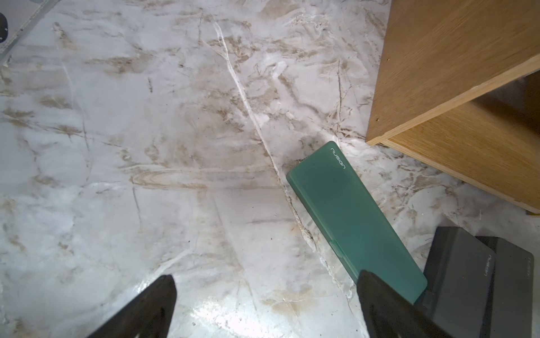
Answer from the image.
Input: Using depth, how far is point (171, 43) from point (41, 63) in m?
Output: 0.130 m.
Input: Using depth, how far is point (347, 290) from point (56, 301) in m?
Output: 0.295 m.
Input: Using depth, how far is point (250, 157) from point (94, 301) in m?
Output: 0.198 m.
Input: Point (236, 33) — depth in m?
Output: 0.251 m.
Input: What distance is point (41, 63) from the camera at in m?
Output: 0.198 m.
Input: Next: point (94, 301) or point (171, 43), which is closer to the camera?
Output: Point (94, 301).
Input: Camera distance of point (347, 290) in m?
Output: 0.229 m.
